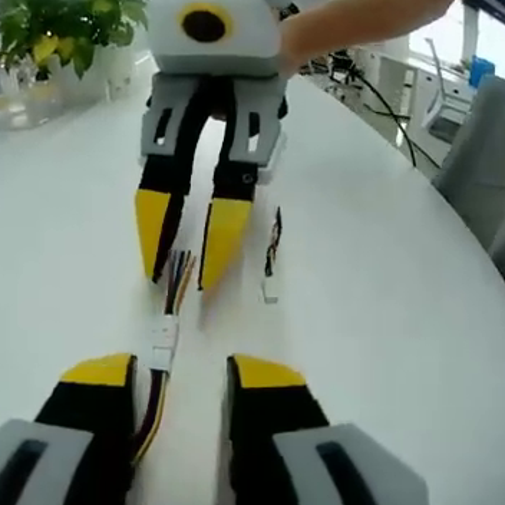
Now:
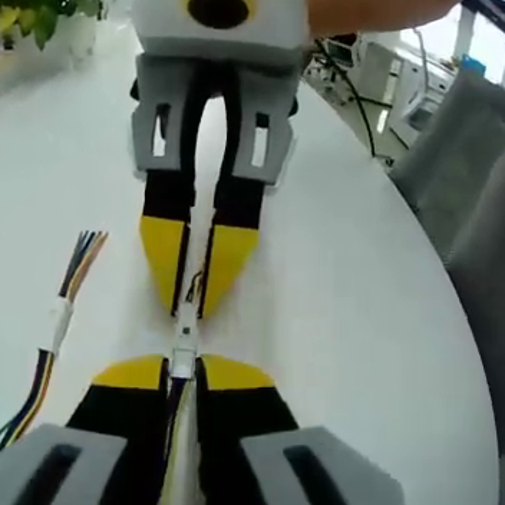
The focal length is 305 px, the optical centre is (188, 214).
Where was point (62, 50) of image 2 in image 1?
[100, 80]
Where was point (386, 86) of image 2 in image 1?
[402, 98]
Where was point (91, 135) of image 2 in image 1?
hidden
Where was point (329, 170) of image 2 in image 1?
[378, 181]
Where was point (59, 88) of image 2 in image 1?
[102, 116]
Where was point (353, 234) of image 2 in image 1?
[410, 237]
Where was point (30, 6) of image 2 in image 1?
[69, 35]
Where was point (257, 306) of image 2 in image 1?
[345, 305]
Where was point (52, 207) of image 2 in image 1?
[128, 228]
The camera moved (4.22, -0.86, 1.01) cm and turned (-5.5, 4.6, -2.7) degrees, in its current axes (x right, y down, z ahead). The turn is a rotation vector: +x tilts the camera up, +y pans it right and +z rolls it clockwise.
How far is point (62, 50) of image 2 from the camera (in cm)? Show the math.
In image 1: (100, 80)
Lens distortion: too large to triangulate
Depth by eye ≈ 52.1 cm
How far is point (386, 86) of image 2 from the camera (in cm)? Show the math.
In image 1: (402, 98)
Lens distortion: too large to triangulate
Depth by eye ≈ 288.0 cm
